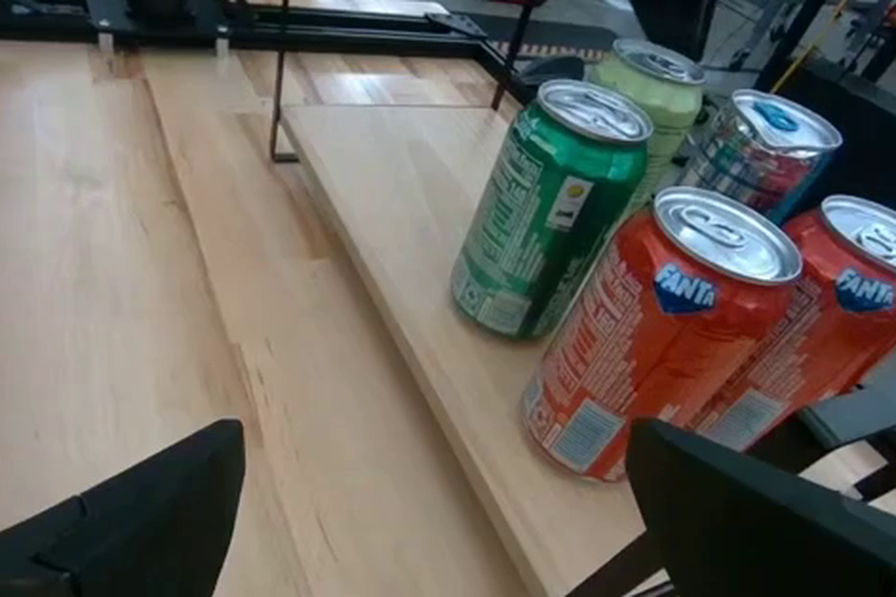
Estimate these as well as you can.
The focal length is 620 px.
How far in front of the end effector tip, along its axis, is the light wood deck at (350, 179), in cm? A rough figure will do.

It's 33 cm.

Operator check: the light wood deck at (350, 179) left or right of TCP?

Left, I think.

